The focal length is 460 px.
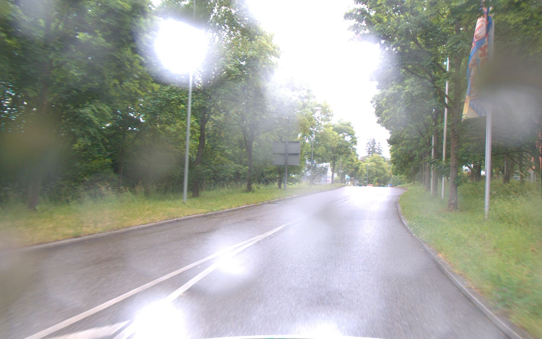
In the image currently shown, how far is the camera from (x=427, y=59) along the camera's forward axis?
15.5m

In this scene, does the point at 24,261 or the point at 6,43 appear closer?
the point at 24,261

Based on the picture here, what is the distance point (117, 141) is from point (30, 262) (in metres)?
21.0

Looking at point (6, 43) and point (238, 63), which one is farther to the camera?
point (238, 63)

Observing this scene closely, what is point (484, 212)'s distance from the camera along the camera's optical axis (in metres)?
12.2

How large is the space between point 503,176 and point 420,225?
405cm

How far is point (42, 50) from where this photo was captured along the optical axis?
10.8 m

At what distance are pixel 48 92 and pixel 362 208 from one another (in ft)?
46.2

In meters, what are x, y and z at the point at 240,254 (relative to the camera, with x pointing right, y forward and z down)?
(-0.64, 8.45, 1.55)

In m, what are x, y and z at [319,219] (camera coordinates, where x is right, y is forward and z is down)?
(1.51, 15.73, 1.74)

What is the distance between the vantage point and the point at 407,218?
50.3 feet

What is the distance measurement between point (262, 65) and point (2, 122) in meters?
11.3

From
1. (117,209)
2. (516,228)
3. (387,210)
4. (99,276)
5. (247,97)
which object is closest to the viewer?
(99,276)

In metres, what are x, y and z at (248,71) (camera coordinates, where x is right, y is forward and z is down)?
(-1.56, 26.10, -5.19)

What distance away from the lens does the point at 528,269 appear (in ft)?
21.1

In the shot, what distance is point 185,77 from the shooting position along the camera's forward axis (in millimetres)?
22227

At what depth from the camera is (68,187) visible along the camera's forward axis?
2616 cm

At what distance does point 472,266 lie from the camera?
6598 millimetres

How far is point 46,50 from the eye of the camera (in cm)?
1101

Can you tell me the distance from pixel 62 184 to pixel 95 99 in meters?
16.8

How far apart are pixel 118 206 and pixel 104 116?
21.7 ft

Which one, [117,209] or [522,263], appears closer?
[522,263]

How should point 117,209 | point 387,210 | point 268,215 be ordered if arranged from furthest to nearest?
point 387,210
point 268,215
point 117,209
